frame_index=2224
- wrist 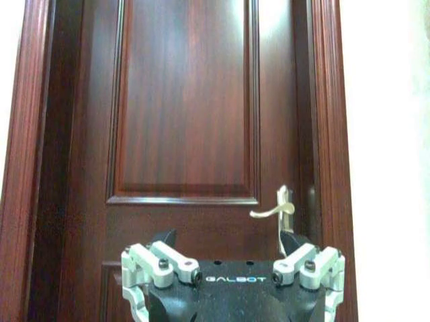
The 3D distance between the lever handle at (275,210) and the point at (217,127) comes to 0.245 metres.
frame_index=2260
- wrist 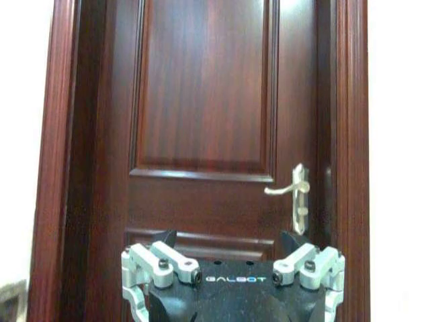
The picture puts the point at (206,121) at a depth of 0.672 metres.
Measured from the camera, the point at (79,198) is 0.642 metres away.
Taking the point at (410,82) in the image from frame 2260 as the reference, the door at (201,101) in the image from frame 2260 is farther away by 0.170 metres.
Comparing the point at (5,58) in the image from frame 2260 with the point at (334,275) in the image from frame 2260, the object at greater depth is the point at (5,58) in the image from frame 2260.
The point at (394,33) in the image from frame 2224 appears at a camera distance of 0.565 metres.
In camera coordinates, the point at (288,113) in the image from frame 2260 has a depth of 0.638 metres.
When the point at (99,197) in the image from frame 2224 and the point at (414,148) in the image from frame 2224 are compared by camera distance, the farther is the point at (99,197) in the image from frame 2224.
